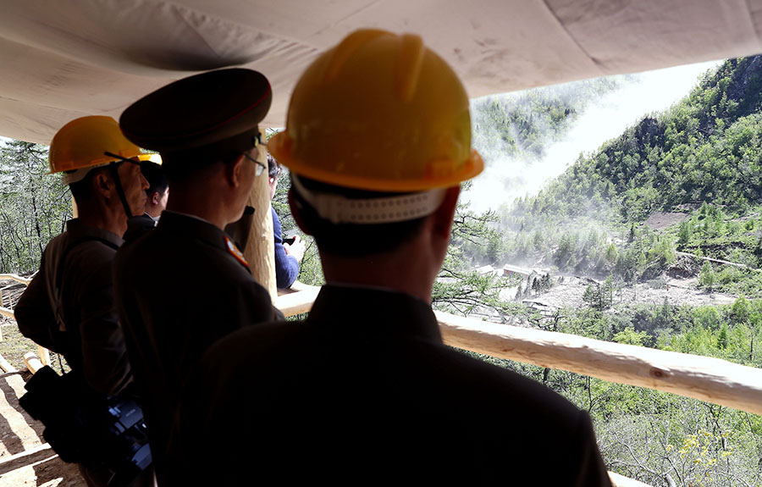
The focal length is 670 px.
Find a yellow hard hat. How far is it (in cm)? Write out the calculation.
Position in the image: (379, 118)
Edges: (288, 113), (469, 123)
Span in pixels = √((469 − 288)² + (123 − 113)²) = 181 px
True span ≈ 21.2 cm
Distance = focal length × true span ÷ span in pixels = 670 × 21.2 ÷ 181 = 78.5 cm
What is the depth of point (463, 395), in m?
0.70
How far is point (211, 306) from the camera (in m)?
1.13
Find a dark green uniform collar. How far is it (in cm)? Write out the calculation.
Position in the image: (374, 313)
Edges: (313, 305), (437, 323)
Span in pixels = √((437 − 313)² + (323 − 305)²) = 125 px
True span ≈ 14.3 cm
Distance = focal length × true span ÷ span in pixels = 670 × 14.3 ÷ 125 = 76.6 cm
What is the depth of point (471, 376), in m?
0.71
